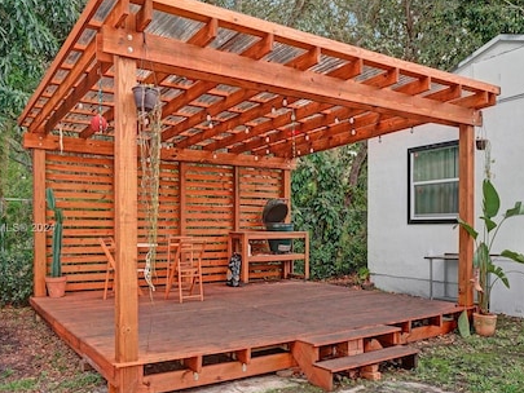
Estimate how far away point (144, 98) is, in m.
3.297
